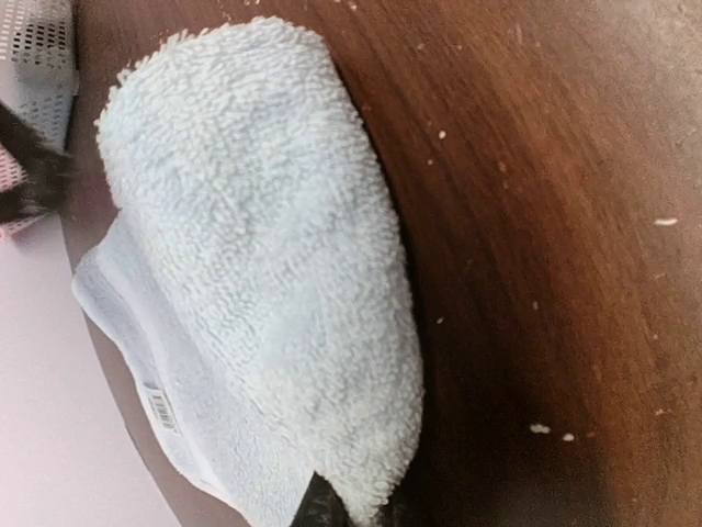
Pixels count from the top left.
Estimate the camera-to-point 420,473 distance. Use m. 0.10 metres
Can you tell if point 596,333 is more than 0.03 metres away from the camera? yes
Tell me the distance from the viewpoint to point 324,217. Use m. 0.07 metres
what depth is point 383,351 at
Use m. 0.07 metres
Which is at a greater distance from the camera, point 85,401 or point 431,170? point 85,401
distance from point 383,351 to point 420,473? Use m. 0.05 metres
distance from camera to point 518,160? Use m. 0.06 metres
